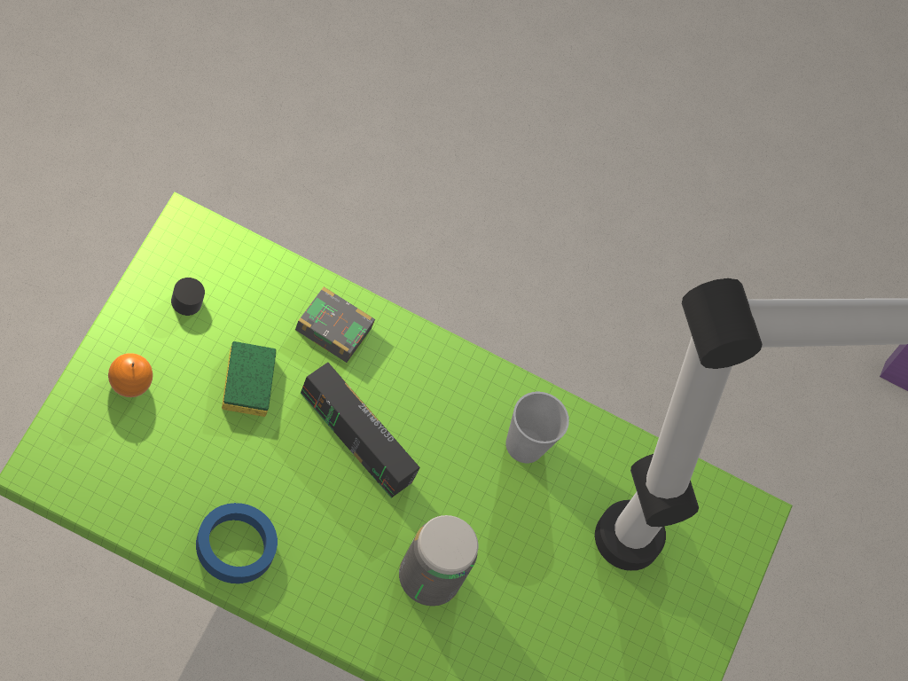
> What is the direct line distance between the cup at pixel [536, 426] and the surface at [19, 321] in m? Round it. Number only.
1.1
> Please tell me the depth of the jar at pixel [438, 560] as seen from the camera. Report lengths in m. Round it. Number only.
3.1
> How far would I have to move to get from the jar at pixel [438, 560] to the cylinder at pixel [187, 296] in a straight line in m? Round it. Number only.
0.5
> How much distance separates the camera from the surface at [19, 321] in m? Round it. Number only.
4.1
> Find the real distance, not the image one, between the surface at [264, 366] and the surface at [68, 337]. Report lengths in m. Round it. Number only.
0.9
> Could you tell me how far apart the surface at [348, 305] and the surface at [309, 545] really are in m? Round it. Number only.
0.4
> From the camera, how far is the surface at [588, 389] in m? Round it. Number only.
4.3
